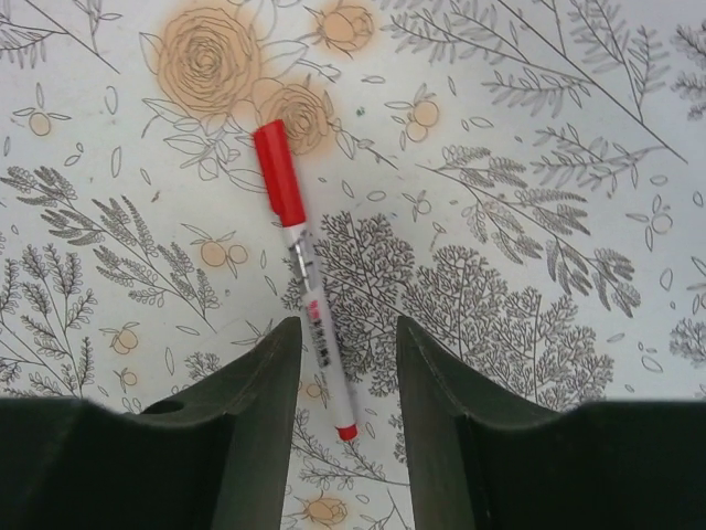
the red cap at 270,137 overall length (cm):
4.0
